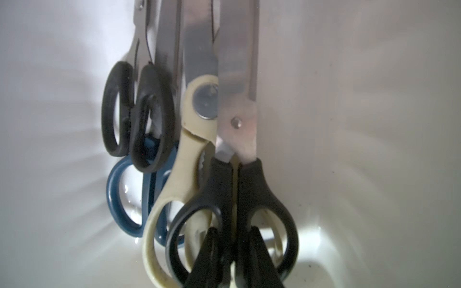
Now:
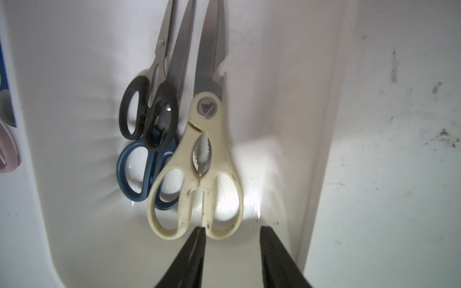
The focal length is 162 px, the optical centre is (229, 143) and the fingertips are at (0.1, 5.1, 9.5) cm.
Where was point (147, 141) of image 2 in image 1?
[137, 158]
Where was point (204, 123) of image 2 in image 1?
[206, 127]
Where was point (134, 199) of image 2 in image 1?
[135, 234]
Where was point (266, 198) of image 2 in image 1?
[327, 236]
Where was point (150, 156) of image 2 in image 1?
[145, 178]
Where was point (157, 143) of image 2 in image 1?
[152, 160]
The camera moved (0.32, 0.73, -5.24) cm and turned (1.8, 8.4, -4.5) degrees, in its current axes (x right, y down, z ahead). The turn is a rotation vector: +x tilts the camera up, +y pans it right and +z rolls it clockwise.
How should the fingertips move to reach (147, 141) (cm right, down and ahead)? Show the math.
In image 1: (137, 158)
Lens distortion: small
Without the rotation = (137, 158) rotated by (-1.8, -8.4, 4.5) degrees = (101, 156)
Parallax in x = 101 - 147 = -46 px
Pixels from centre = 101 - 229 = -128 px
Depth = (focal length * move right - pixels from centre * move ahead) / parallax = (162 * 0.32 - (-128) * (-5.24)) / (-46) = (51.84 - 670.72) / (-46) = -618.88 / (-46) = 13.5 cm
Right of the camera = (x - centre x) * depth / focal length = (147 - 229) * 13.5 / 162 = -6.8 cm
Down from the camera = (y - centre y) * depth / focal length = (141 - 143) * 13.5 / 162 = -0.2 cm
Offset = (right, down, depth) - fingertips = (-6.8, -0.2, 13.5) - (0.1, 5.1, 9.5) = (-6.9, -5.3, 4.0) cm
Between the fingers? no
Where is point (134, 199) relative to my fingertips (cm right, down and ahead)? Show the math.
In image 1: (135, 234)
Lens distortion: small
Without the rotation = (135, 234) rotated by (-1.8, -8.4, 4.5) degrees = (89, 242)
Parallax in x = 89 - 134 = -45 px
Pixels from centre = 89 - 229 = -140 px
Depth = (focal length * move right - pixels from centre * move ahead) / parallax = (162 * 0.32 - (-140) * (-5.24)) / (-45) = (51.84 - 733.6) / (-45) = -681.76 / (-45) = 15.2 cm
Right of the camera ~ -9.0 cm
Down from the camera ~ 5.0 cm
Offset = (right, down, depth) - fingertips = (-9.0, 5.0, 15.2) - (0.1, 5.1, 9.5) = (-9.1, -0.1, 5.7) cm
Between the fingers? no
